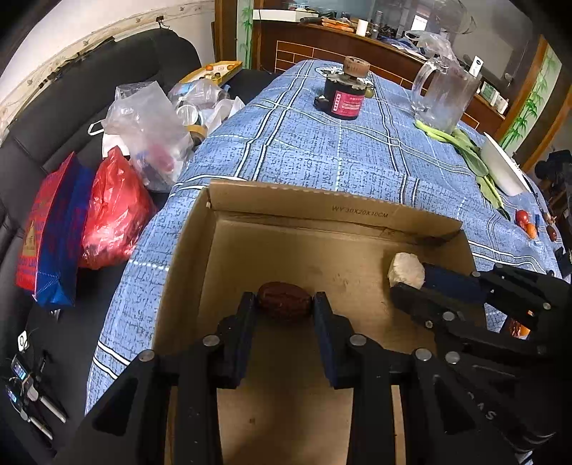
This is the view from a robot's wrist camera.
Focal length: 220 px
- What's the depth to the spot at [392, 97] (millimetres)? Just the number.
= 339
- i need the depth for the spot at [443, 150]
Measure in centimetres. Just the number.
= 26.8
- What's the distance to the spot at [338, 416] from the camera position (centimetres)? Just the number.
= 9.8
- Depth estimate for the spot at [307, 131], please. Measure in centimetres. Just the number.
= 22.3
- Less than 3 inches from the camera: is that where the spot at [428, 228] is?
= No
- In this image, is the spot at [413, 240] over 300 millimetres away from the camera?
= No
